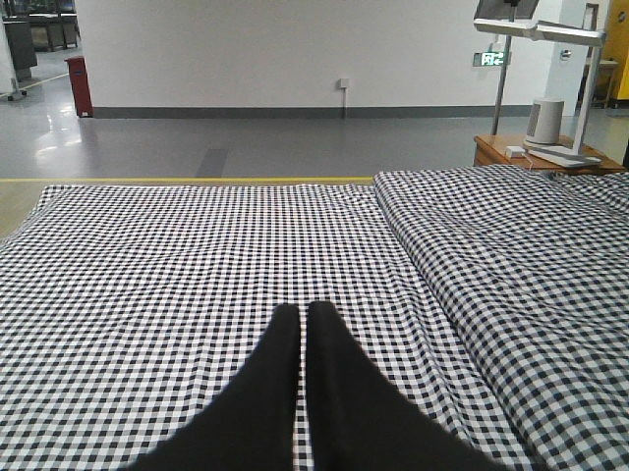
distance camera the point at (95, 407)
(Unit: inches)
27.8 in
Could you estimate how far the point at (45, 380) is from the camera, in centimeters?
76.2 cm
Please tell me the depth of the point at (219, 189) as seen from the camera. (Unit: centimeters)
154.6 cm
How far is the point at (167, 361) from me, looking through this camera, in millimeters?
793 mm
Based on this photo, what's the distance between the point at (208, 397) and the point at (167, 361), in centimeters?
11.4 cm
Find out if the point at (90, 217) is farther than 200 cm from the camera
no
